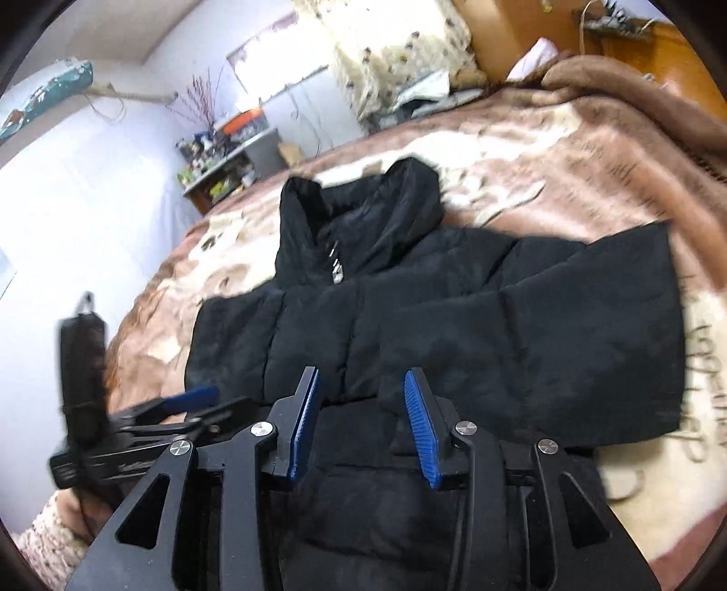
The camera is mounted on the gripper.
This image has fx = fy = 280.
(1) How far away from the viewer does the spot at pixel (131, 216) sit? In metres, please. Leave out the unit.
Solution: 1.32
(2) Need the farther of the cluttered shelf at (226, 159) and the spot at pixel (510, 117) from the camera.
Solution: cluttered shelf at (226, 159)
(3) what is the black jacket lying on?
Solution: a patterned blanket on a bed
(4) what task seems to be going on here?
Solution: someone seems to be folding a black jacket using hand-held grippers.
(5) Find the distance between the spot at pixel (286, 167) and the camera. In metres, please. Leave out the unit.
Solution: 1.75
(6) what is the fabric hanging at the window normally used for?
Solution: blocking light and giving privacy
